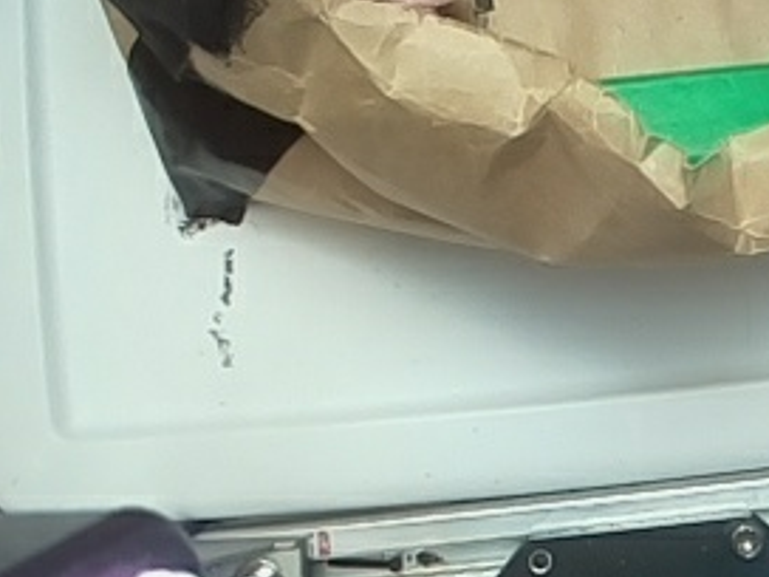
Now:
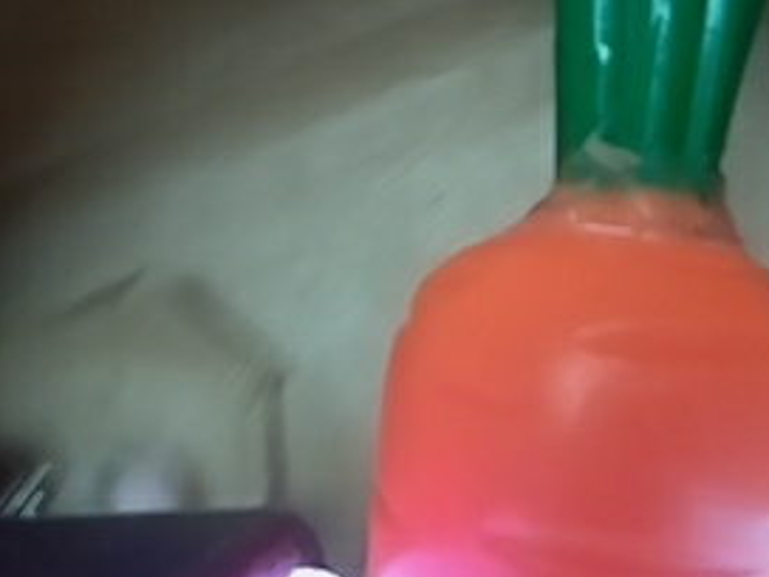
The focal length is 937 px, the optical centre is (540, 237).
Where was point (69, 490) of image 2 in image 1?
out of view
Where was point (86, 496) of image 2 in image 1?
out of view
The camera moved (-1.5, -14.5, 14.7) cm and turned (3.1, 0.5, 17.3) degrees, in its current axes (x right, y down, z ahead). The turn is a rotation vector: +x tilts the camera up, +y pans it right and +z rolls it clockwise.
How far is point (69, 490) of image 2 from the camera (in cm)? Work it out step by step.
Match in image 1: out of view, so can't triangulate
Depth ≈ 14.6 cm
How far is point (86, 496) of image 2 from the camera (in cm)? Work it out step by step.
Match in image 1: out of view, so can't triangulate
Depth ≈ 14.6 cm
